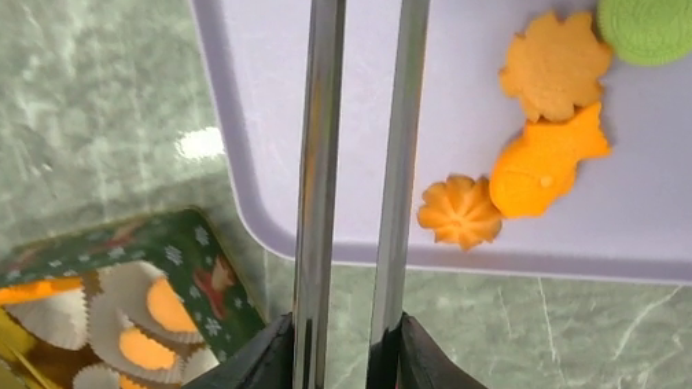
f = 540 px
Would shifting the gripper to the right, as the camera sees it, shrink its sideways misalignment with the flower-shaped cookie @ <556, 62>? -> Yes
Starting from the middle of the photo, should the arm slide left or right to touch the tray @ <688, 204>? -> Right
